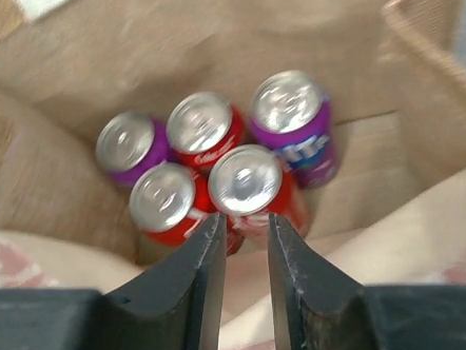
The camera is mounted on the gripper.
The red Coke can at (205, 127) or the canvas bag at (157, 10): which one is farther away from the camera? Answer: The red Coke can, it's more distant.
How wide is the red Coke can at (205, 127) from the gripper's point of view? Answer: Around 6 cm, I'd say.
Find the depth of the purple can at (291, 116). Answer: Depth: 31 cm.
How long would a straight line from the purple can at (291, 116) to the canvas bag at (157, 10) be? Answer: Somewhere around 12 cm.
